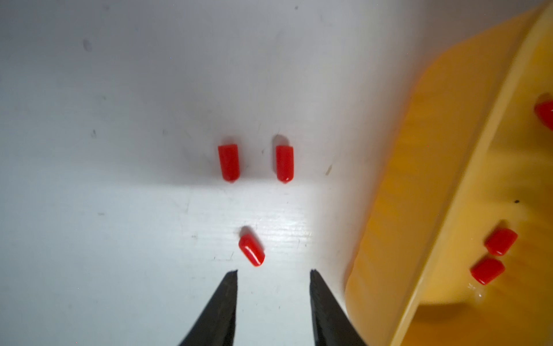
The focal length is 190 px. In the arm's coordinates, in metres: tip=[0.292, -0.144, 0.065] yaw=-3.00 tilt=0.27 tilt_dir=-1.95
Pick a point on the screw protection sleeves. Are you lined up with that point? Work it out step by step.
Screw protection sleeves: pixel (252, 250)
Going straight down, the gripper lands at: (264, 223)
Gap right in the image: about -0.009 m
Gap up in the image: about -0.016 m
Image right, in the arm's axes = (cos(yaw), sin(yaw)) = (cos(-3.00), sin(-3.00)) = (-0.990, -0.141)
Image up, in the arm's axes = (-sin(yaw), cos(yaw)) = (0.141, -0.990)
Move = gap right * image right + gap up * image up = -0.009 * (-0.990, -0.141) + (-0.016) * (0.141, -0.990) = (0.007, 0.017) m
Target = tip + move = (0.292, -0.144) + (0.007, 0.017) = (0.299, -0.127) m
Length of the move = sqrt(0.007^2 + 0.017^2) = 0.018 m
Lined up (within 0.02 m)? 0.018 < 0.02, so yes
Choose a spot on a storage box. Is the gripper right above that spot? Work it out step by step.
Storage box: pixel (418, 179)
Going straight down, the gripper lands at: (264, 223)
Gap right in the image: about 0.085 m
Gap up in the image: about 0.040 m
Image right, in the arm's axes = (cos(yaw), sin(yaw)) = (cos(-3.00), sin(-3.00)) = (-0.990, -0.141)
Image up, in the arm's axes = (-sin(yaw), cos(yaw)) = (0.141, -0.990)
Move = gap right * image right + gap up * image up = 0.085 * (-0.990, -0.141) + 0.040 * (0.141, -0.990) = (-0.079, -0.052) m
Target = tip + move = (0.292, -0.144) + (-0.079, -0.052) = (0.213, -0.196) m
Length of the move = sqrt((-0.079)^2 + (-0.052)^2) = 0.095 m
Lined up (within 0.02 m)? 0.095 >= 0.02, so no
